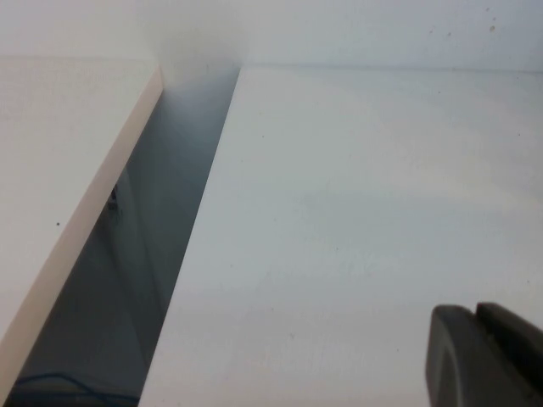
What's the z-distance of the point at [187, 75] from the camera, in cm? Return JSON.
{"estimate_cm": 60.7}

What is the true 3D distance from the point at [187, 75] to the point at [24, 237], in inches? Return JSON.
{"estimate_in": 12.2}

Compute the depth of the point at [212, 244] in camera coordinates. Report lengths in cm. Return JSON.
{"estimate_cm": 36.1}

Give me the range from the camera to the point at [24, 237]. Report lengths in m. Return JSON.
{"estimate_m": 0.366}

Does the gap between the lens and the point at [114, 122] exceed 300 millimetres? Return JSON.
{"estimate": true}

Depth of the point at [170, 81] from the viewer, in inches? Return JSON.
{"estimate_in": 24.2}

